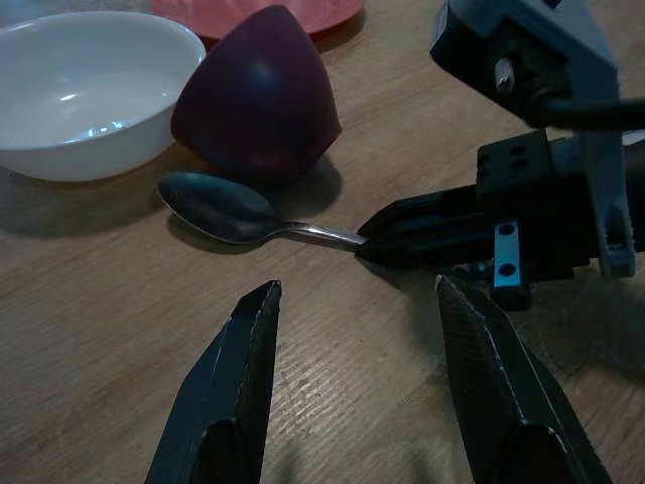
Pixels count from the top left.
How wide does the hand have to open to take the purple cup at 256,113, in cm?
To fit around the purple cup at 256,113, the fingers should spread 8.7 cm.
Find which of the purple cup at 256,113 and the white bowl at 73,101 lies farther from the camera.
Between the purple cup at 256,113 and the white bowl at 73,101, the more distant from the lens is the white bowl.
Roughly how far is the white bowl at 73,101 from the spoon at 227,211 in the actual scene, in cm?
The actual distance between the white bowl at 73,101 and the spoon at 227,211 is close to 16.4 cm.
